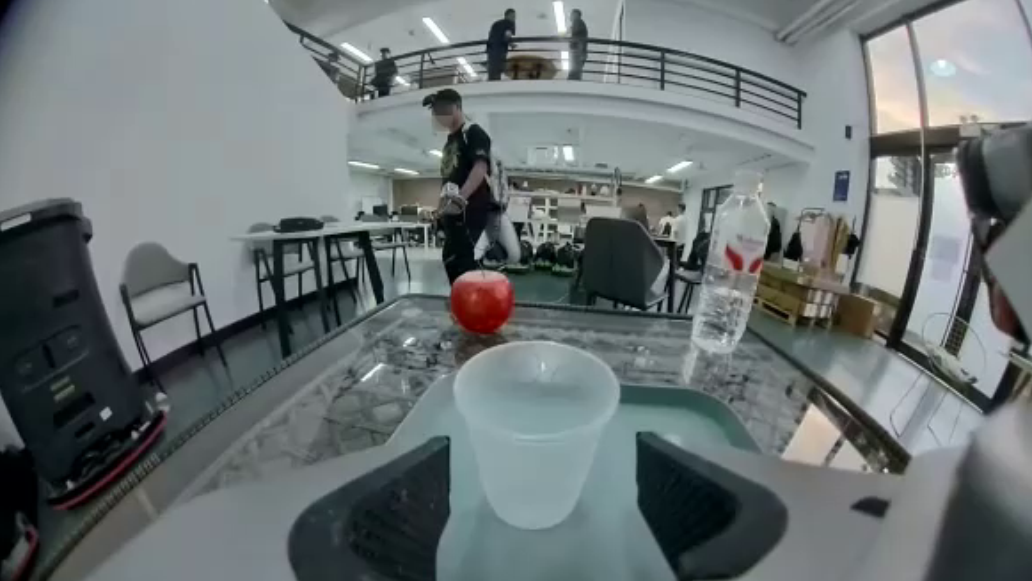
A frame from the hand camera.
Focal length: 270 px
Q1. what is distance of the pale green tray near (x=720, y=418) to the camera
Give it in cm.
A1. Roughly 19.0 centimetres from the viewpoint.

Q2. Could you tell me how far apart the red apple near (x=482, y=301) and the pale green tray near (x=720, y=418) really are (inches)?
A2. Straight line: 10.4 inches.

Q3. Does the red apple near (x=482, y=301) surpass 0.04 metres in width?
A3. yes

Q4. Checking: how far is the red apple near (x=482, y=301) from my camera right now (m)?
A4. The depth is 0.302 metres.

